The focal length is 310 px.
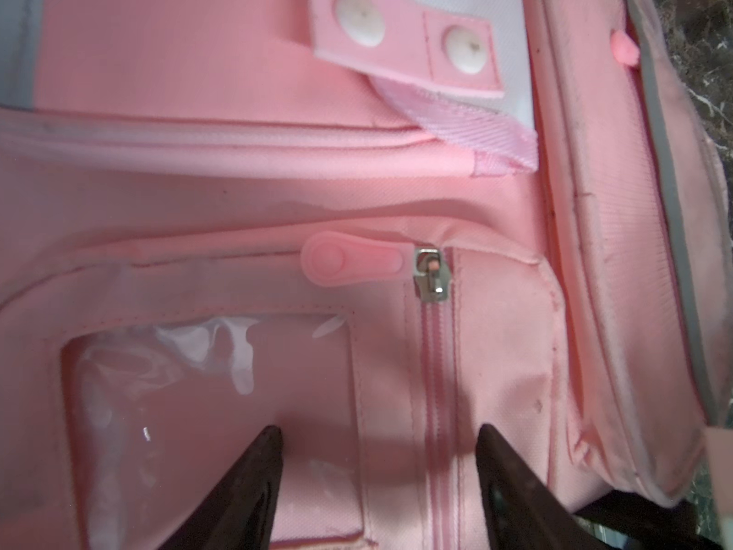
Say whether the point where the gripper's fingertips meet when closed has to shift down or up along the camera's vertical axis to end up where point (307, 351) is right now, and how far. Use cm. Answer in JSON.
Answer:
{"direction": "up", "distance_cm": 2.5}

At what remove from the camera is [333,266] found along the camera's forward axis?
0.089 meters

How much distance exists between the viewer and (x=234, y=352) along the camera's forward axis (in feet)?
0.318

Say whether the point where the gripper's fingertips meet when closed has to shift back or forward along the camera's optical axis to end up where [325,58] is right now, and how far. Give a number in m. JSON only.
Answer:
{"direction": "back", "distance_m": 0.020}

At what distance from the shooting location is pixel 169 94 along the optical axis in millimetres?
72

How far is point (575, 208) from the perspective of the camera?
0.355 feet

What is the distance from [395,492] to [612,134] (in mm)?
150

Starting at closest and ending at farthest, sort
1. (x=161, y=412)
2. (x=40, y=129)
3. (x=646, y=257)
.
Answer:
(x=40, y=129) < (x=161, y=412) < (x=646, y=257)

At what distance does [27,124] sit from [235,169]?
4.0cm

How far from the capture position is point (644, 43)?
0.127 metres

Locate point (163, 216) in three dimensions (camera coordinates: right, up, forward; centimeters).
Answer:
(-5.5, 1.5, 8.6)

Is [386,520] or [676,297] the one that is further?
[676,297]

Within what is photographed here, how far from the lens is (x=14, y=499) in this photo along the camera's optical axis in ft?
0.272

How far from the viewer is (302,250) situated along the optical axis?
8.7 centimetres

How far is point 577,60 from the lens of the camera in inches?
4.28

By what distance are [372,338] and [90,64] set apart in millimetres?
96

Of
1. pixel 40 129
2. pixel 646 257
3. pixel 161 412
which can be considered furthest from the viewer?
pixel 646 257

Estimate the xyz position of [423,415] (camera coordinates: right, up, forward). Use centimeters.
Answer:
(2.0, -4.5, 10.7)

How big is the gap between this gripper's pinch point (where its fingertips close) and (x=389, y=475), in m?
0.021

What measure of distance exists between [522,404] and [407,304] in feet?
0.200

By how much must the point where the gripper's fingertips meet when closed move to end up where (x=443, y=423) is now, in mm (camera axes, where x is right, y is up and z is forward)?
(24, 0, 12)

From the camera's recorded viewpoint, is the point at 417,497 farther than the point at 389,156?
Yes

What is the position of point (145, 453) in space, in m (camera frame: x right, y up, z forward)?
(-0.063, -0.048, 0.092)

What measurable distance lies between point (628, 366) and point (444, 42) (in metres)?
0.133

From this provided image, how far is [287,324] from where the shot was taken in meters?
0.099

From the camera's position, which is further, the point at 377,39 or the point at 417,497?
the point at 417,497

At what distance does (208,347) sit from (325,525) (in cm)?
6.7
